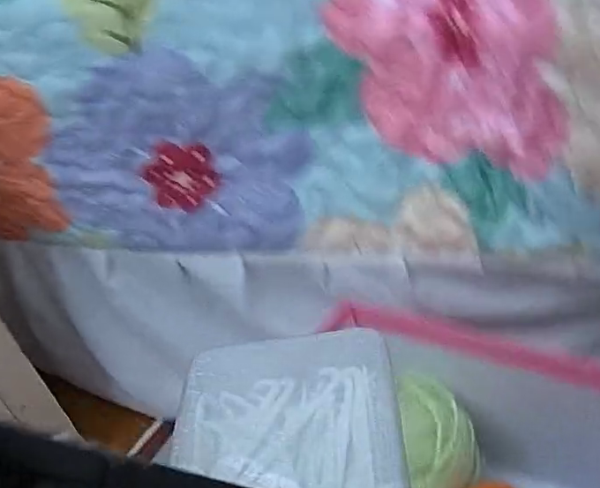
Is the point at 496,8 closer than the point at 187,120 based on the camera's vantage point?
Yes

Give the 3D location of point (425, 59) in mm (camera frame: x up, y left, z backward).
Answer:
(96, -63, -322)

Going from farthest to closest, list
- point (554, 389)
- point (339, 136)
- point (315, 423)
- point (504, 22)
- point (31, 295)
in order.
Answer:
1. point (31, 295)
2. point (339, 136)
3. point (554, 389)
4. point (504, 22)
5. point (315, 423)

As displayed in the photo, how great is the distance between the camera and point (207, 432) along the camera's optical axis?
13.2 cm

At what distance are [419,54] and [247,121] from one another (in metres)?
0.10

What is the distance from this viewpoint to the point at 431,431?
1.018 ft

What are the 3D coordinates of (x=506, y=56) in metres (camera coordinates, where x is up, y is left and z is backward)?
(0.083, -0.086, -0.264)

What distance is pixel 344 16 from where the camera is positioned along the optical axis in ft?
1.11

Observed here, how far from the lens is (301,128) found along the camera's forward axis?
369 millimetres

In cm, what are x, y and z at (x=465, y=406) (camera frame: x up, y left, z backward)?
(-8.3, -8.7, -32.8)

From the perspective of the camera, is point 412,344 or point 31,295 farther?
point 31,295

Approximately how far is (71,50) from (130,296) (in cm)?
17.5

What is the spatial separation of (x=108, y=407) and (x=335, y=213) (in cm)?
26.4

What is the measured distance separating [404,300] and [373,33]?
0.506 feet

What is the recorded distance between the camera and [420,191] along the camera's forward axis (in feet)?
1.17

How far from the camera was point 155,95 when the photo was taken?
365 millimetres

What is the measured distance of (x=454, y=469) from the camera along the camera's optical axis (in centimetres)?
30.0

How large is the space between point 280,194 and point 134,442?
227 millimetres

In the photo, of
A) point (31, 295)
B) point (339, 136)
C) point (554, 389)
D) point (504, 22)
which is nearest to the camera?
point (504, 22)

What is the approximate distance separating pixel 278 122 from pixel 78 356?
256 millimetres

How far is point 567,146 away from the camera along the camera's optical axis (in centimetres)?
26.2

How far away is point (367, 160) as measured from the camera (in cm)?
36.5

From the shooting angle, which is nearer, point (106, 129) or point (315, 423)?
point (315, 423)
